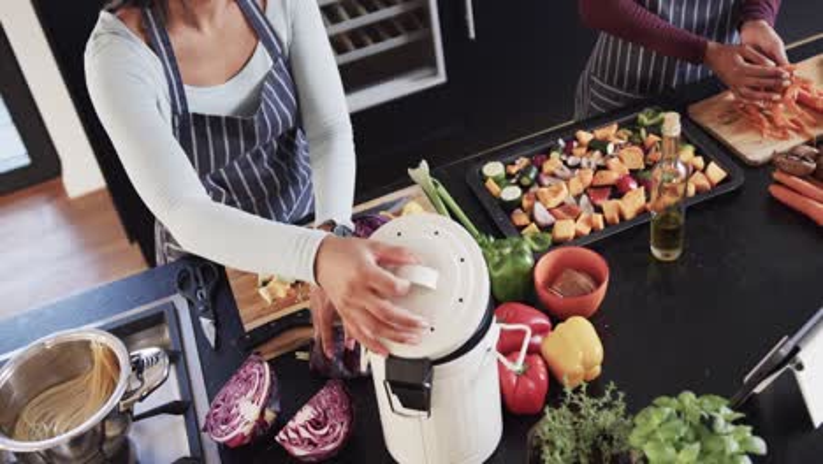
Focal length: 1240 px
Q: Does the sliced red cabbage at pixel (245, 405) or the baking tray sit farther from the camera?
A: The baking tray is further.
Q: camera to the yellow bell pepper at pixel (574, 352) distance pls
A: The depth is 1.7 metres.
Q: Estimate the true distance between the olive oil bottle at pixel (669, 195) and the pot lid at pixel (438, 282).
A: Looks like 0.5 metres.
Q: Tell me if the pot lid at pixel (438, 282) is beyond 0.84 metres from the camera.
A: Yes.
